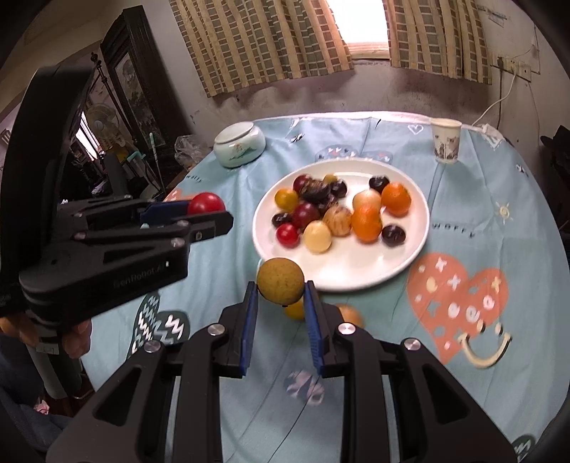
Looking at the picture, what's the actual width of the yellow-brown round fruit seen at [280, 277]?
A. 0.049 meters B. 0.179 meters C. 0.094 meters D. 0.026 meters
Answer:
D
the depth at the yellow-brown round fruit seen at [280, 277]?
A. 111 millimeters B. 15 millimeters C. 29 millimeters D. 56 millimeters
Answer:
A
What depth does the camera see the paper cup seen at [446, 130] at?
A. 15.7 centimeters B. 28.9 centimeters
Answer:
B
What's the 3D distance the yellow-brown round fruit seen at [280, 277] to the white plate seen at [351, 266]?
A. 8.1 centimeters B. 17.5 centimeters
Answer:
B
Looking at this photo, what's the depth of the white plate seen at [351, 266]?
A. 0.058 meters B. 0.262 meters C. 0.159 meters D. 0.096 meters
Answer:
B
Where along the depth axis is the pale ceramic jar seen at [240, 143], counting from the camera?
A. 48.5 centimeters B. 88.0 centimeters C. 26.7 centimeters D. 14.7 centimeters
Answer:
A
